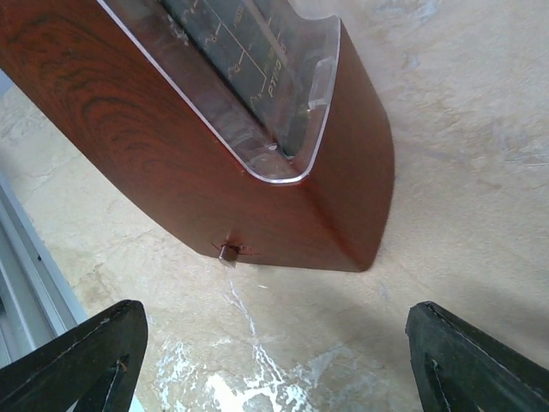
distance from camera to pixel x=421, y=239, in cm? 14.1cm
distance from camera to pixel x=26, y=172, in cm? 33.2cm
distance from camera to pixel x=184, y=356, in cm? 16.3cm
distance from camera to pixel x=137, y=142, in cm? 10.3cm
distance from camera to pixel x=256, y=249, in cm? 15.2cm
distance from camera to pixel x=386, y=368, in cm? 12.5cm
